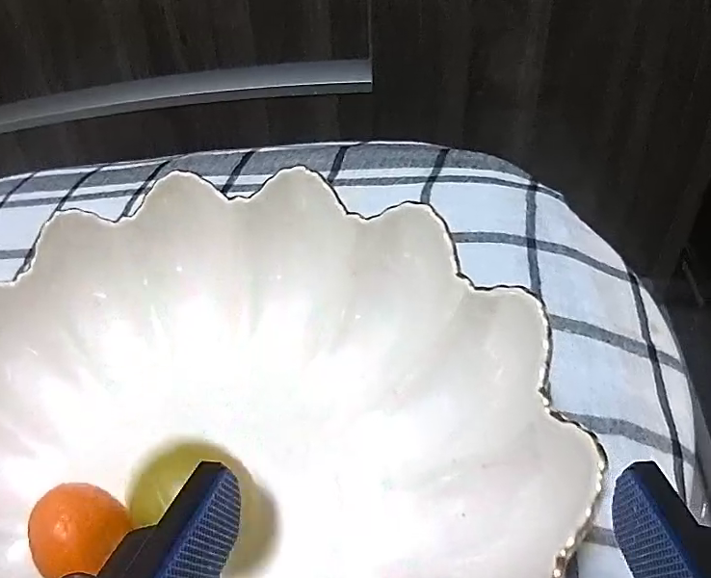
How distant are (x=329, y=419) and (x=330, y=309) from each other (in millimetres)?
49

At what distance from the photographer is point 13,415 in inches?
9.65

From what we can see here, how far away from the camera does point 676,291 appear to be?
72.7 cm

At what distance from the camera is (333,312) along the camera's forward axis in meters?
0.26

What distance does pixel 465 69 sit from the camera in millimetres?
581

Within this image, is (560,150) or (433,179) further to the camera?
(560,150)

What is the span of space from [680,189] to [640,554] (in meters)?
0.71

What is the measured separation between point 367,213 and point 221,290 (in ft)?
0.34

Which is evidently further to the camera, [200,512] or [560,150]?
[560,150]

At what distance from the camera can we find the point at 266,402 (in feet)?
0.85

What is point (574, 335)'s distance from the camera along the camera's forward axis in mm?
269

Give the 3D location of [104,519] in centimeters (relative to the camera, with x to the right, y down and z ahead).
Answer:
(-9.7, 8.5, 19.7)

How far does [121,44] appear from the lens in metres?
0.56

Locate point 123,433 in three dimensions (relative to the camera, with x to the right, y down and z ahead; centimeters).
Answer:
(-11.0, 6.6, 25.8)

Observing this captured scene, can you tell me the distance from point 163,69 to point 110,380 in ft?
1.42

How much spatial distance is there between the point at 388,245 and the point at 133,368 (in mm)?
137

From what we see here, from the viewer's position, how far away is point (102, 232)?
0.27m

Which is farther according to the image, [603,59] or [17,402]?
[603,59]

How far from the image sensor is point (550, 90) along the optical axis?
59.0 centimetres

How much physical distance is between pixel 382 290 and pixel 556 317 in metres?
0.09

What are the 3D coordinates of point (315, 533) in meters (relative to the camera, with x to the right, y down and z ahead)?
(-0.017, 0.094, 0.217)

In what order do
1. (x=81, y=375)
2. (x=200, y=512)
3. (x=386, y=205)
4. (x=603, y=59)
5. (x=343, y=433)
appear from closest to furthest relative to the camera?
(x=200, y=512)
(x=343, y=433)
(x=81, y=375)
(x=386, y=205)
(x=603, y=59)

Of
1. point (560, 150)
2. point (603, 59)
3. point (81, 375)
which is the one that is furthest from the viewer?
point (560, 150)
